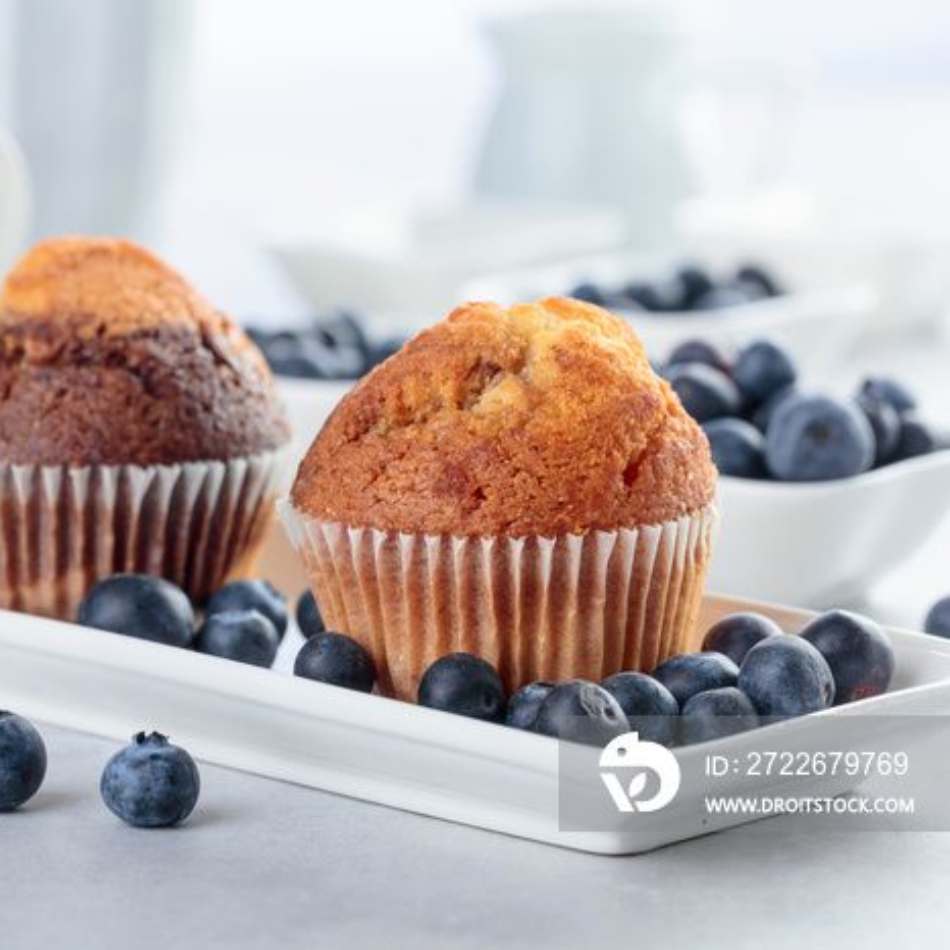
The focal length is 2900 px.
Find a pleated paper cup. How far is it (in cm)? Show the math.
Position in the image: (510, 596)
Opposite edges: (314, 592), (698, 600)
Size in pixels = √((698 − 314)² + (600 − 592)²) = 384 px
True size ≈ 6.3 cm
Distance = focal length × true size / size in pixels = 2900 × 6.3 / 384 = 47.6 cm
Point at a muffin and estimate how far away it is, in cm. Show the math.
Position in the image: (508, 502)
Opposite edges: (288, 526), (716, 478)
Size in pixels = √((716 − 288)² + (526 − 478)²) = 431 px
True size ≈ 7.0 cm
Distance = focal length × true size / size in pixels = 2900 × 7.0 / 431 = 47.1 cm
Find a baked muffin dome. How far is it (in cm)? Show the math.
Position in the image: (508, 433)
Opposite edges: (308, 453), (692, 420)
Size in pixels = √((692 − 308)² + (453 − 420)²) = 385 px
True size ≈ 6.3 cm
Distance = focal length × true size / size in pixels = 2900 × 6.3 / 385 = 47.5 cm
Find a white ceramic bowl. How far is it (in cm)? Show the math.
Position in the image: (734, 325)
Opposite edges: (465, 284), (861, 325)
Size in pixels = √((861 − 465)² + (325 − 284)²) = 398 px
True size ≈ 9.9 cm
Distance = focal length × true size / size in pixels = 2900 × 9.9 / 398 = 72.1 cm
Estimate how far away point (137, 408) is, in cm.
52.3
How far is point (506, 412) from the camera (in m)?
0.469
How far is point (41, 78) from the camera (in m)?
0.740
